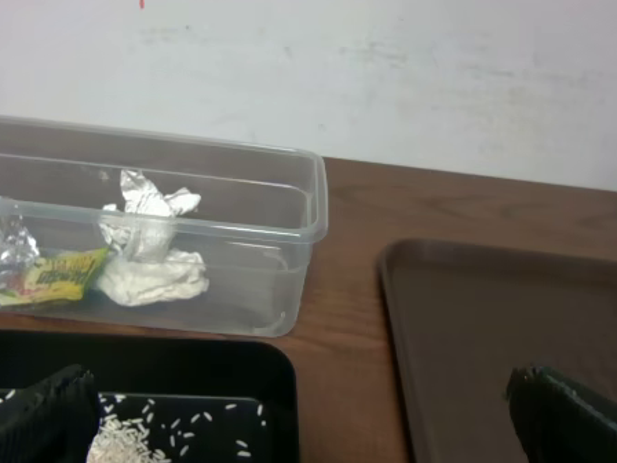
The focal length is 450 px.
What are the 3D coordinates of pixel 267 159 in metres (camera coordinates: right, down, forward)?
(-0.034, -0.060, 0.370)

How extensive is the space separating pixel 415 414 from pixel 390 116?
41.2cm

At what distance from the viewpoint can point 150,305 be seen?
30.3 cm

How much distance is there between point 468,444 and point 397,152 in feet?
1.38

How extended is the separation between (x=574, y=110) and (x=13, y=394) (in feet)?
2.18

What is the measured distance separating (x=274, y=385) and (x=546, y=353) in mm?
217

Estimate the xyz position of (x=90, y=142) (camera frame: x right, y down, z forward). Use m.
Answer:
(-0.180, -0.073, 0.363)

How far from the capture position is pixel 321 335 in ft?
1.10

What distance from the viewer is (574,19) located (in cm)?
53.1

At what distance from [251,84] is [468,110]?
28.5 centimetres

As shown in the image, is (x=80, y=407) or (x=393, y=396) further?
(x=393, y=396)

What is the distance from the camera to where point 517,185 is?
2.026 ft

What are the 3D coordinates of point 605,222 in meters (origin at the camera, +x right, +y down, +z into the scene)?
(0.368, -0.011, 0.556)

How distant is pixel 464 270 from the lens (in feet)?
1.41

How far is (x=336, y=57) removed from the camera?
553 millimetres

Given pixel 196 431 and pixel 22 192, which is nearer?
pixel 196 431

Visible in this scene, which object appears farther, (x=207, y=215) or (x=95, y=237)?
(x=207, y=215)

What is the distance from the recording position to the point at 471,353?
13.26 inches

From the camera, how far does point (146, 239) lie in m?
0.27

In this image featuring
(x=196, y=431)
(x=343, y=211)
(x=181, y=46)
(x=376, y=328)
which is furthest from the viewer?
(x=181, y=46)

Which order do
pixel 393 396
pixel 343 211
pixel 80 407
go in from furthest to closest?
pixel 343 211 → pixel 393 396 → pixel 80 407

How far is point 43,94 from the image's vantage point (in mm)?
578

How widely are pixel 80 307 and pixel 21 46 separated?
423 millimetres
